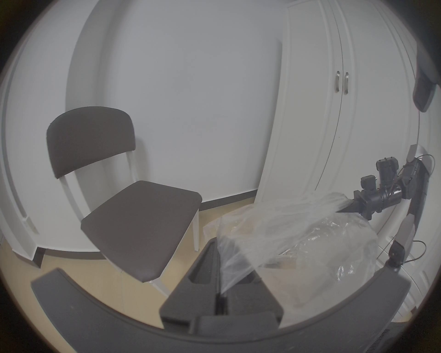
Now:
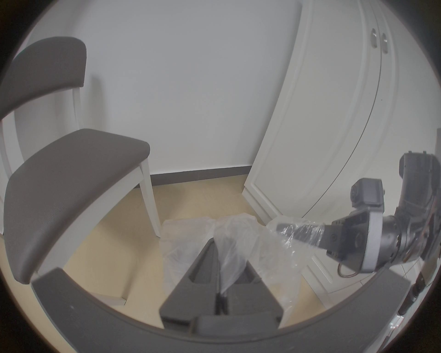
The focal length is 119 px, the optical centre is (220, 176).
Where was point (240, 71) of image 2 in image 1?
[240, 124]
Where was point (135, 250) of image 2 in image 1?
[181, 262]
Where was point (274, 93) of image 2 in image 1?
[267, 131]
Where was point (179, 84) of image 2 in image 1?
[200, 142]
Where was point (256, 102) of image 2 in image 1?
[254, 142]
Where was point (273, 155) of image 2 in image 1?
[271, 183]
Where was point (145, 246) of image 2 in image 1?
[189, 258]
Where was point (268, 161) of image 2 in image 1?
[268, 187]
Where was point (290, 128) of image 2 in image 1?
[279, 164]
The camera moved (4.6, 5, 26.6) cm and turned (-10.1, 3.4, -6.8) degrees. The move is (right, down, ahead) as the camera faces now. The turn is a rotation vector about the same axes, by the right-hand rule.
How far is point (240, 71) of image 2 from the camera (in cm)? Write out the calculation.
Match in image 1: (240, 124)
Lens distortion: too large to triangulate
Estimated depth ≈ 51.7 cm
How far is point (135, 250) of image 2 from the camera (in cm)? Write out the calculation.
Match in image 1: (181, 262)
Lens distortion: too large to triangulate
Estimated depth ≈ 39.3 cm
